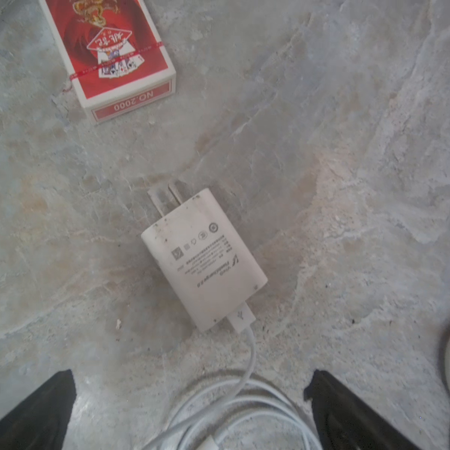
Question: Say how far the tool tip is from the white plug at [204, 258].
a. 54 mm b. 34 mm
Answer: a

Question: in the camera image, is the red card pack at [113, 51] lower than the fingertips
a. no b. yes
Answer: a

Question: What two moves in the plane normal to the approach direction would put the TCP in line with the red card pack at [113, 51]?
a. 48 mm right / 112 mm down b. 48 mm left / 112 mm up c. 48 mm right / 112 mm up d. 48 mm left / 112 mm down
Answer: b

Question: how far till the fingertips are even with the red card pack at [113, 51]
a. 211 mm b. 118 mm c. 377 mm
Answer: b

